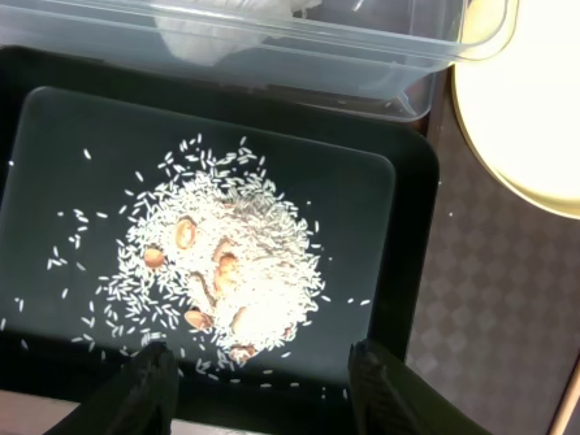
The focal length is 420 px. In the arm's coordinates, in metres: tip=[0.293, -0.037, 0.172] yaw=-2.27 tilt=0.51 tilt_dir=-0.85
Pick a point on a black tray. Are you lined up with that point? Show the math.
Black tray: at (351, 162)
Going straight down, the gripper lands at: (233, 279)
Error right in the picture ≈ 0.077 m
Error up in the picture ≈ 0.078 m
Picture right, in the arm's axes = (cos(yaw), sin(yaw)) = (cos(-2.27), sin(-2.27)) = (-0.644, -0.765)
Picture up, in the arm's axes = (-sin(yaw), cos(yaw)) = (0.765, -0.644)
Move = error right × picture right + error up × picture up = 0.077 × (-0.644, -0.765) + 0.078 × (0.765, -0.644) = (0.010, -0.109) m
Goal = tip + move = (0.293, -0.037) + (0.010, -0.109) = (0.303, -0.146) m
Length of the move = √(0.010² + (-0.109)²) = 0.109 m
Lined up (within 0.02 m)? 0.109 ≥ 0.02, so no
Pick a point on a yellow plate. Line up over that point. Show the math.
Yellow plate: at (562, 107)
Going straight down, the gripper lands at: (233, 279)
Error right in the picture ≈ 0.223 m
Error up in the picture ≈ 0.120 m
Picture right, in the arm's axes = (cos(yaw), sin(yaw)) = (cos(-2.27), sin(-2.27)) = (-0.644, -0.765)
Picture up, in the arm's axes = (-sin(yaw), cos(yaw)) = (0.765, -0.644)
Move = error right × picture right + error up × picture up = 0.223 × (-0.644, -0.765) + 0.120 × (0.765, -0.644) = (-0.052, -0.248) m
Goal = tip + move = (0.293, -0.037) + (-0.052, -0.248) = (0.241, -0.285) m
Length of the move = √((-0.052)² + (-0.248)²) = 0.253 m
Lined up before the move (within 0.02 m)? 0.253 ≥ 0.02, so no
